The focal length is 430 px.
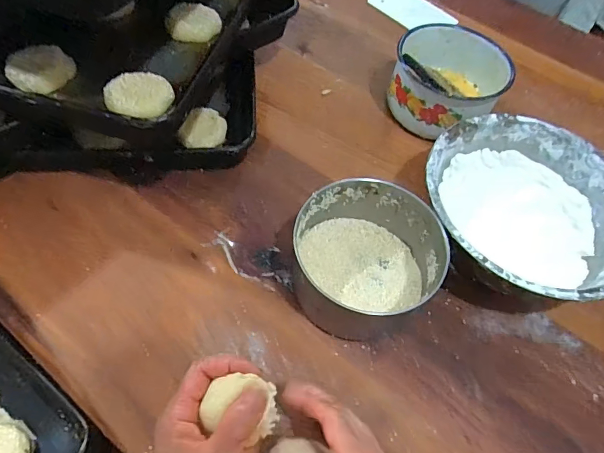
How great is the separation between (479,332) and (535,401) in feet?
0.252

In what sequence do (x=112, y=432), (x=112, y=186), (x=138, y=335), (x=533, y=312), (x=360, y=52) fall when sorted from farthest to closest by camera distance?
(x=360, y=52)
(x=112, y=186)
(x=533, y=312)
(x=138, y=335)
(x=112, y=432)

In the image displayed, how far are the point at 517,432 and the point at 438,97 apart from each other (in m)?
0.371

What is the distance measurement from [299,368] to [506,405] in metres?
0.195

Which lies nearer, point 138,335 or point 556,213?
point 138,335

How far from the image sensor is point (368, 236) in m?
0.467

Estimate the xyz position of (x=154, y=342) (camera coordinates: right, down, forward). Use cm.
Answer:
(-13.5, 10.7, 39.2)

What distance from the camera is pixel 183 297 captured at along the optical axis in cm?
41.7

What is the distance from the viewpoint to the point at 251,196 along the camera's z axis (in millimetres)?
498

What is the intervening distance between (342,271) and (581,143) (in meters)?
0.308

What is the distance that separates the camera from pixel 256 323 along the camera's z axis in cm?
41.0

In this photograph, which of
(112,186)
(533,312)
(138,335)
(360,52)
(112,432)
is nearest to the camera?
(112,432)

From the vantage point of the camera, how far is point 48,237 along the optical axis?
43.6cm

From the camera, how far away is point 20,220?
0.444m

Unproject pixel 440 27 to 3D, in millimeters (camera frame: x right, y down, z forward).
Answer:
(188, -270, 578)

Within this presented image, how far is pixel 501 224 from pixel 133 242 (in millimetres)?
429

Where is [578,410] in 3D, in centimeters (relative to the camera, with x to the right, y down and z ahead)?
(25.9, 17.2, 39.9)

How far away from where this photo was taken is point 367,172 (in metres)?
0.533

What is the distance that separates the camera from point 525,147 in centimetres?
51.1

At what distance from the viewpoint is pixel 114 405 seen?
14.38 inches

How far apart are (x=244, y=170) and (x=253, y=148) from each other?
0.113ft

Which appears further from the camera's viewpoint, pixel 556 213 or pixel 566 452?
pixel 556 213

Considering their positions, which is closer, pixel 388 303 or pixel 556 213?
pixel 388 303
